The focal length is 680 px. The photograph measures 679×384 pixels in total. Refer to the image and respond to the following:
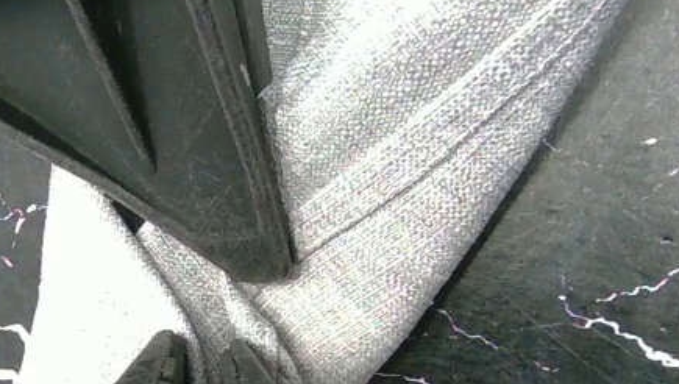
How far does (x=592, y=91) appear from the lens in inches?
5.82

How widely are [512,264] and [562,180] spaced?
0.020 m

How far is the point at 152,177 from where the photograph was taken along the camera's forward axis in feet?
0.450

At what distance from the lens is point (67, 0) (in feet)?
0.374

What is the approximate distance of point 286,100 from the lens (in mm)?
143

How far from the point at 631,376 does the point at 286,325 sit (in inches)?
2.81

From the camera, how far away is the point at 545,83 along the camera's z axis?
0.453 ft

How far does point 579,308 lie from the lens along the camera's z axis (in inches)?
5.85

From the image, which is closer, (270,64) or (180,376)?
(180,376)

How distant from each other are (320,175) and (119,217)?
0.052 m

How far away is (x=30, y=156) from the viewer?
188mm

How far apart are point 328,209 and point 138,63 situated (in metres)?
0.050

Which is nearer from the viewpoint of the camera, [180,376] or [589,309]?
[180,376]

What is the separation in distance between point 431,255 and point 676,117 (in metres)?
0.052

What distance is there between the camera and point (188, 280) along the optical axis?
0.513 ft

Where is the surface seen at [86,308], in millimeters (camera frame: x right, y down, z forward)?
(-63, 29, 161)

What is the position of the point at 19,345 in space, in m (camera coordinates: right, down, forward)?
(-0.098, 0.047, 0.190)

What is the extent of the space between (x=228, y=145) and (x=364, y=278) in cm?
4.2

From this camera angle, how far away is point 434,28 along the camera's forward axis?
131mm

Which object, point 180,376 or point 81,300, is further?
point 81,300

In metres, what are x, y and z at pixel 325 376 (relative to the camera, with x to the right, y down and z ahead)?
(-0.003, 0.043, 0.154)
